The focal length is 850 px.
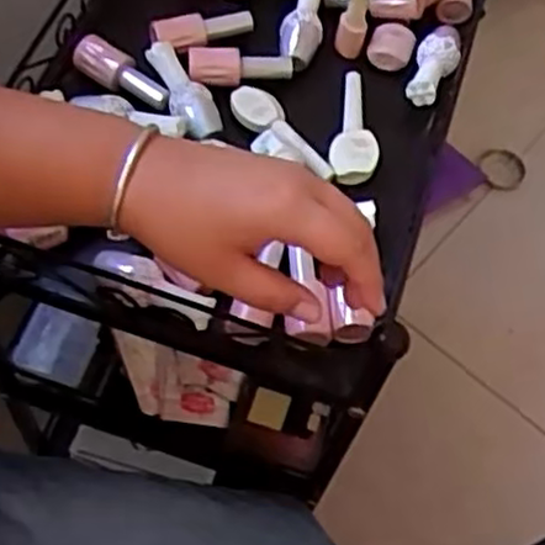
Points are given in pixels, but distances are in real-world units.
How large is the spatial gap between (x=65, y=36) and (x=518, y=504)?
0.871 metres

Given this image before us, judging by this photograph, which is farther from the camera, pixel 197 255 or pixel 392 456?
pixel 392 456

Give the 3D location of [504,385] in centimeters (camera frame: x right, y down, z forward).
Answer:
(37.2, 18.1, 138.0)

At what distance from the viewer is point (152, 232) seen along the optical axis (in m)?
0.441

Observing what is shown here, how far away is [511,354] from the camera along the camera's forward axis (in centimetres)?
136.7

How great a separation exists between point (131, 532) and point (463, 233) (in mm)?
950

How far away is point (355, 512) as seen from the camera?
48.74 inches

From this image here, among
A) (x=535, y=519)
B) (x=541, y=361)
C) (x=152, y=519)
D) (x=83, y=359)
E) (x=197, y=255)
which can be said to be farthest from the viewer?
(x=541, y=361)

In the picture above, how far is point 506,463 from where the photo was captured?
1.206 m

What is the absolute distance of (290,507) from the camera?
0.747 m

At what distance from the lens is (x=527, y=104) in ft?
5.022

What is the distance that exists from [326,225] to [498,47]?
1263mm

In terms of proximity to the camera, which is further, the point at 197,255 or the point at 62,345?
the point at 62,345

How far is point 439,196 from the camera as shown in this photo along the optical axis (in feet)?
4.718

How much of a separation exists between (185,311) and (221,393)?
293mm

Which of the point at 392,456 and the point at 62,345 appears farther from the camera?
the point at 392,456

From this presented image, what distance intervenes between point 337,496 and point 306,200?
2.923ft

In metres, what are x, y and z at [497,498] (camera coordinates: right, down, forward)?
(0.313, 0.315, 1.197)

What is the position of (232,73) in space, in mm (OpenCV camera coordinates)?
(-32, -160, 688)

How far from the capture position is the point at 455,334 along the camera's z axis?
1.369 m

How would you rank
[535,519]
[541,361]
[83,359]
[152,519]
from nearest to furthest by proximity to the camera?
[152,519] → [83,359] → [535,519] → [541,361]

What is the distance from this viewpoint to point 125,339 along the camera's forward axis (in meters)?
0.816

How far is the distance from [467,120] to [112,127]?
1.119 m
